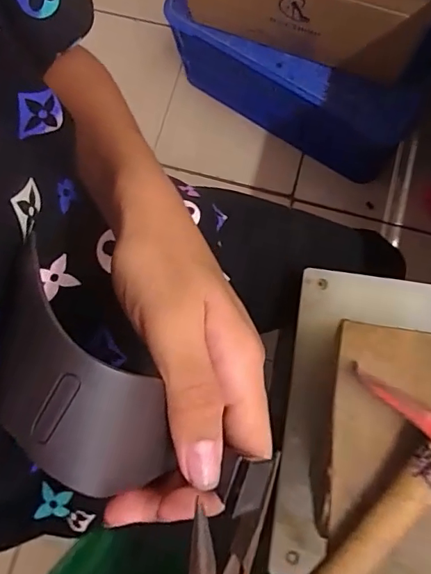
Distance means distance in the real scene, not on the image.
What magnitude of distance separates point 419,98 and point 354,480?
74.1cm

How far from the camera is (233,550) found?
0.218 m

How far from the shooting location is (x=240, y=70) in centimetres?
92.5

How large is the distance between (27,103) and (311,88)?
747mm

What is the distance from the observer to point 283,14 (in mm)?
741

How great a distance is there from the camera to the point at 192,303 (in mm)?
201

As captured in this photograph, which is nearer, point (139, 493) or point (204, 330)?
point (204, 330)

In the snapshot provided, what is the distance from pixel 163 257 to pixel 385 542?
0.762 ft

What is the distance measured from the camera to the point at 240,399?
206mm

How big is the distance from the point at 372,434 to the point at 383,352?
0.054 m

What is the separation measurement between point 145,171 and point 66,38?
0.426ft

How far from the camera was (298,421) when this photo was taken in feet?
1.605

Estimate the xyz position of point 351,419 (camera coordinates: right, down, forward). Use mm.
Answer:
(95, 82, 338)

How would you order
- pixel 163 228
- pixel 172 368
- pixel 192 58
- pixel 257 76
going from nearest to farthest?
pixel 172 368
pixel 163 228
pixel 257 76
pixel 192 58

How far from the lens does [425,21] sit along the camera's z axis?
2.182 feet

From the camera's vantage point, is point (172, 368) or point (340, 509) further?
point (340, 509)

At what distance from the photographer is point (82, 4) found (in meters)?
0.306

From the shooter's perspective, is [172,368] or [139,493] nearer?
[172,368]

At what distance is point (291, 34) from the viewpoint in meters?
0.794

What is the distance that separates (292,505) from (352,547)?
0.158m

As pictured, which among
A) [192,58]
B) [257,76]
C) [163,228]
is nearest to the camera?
[163,228]

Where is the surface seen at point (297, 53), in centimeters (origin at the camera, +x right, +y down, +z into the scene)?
(16.7, -48.2, 85.4)

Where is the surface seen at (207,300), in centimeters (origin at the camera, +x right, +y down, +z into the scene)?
(-0.2, 0.1, 20.3)
